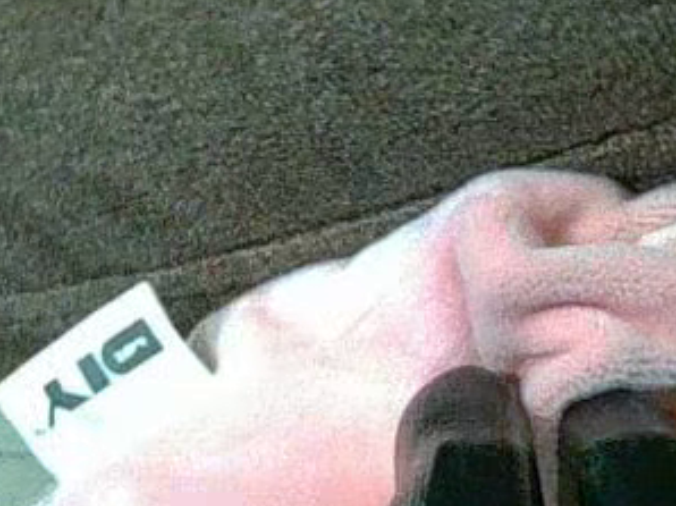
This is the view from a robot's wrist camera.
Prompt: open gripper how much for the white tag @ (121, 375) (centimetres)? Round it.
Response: 3 cm

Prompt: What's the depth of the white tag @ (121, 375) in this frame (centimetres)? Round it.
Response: 12 cm

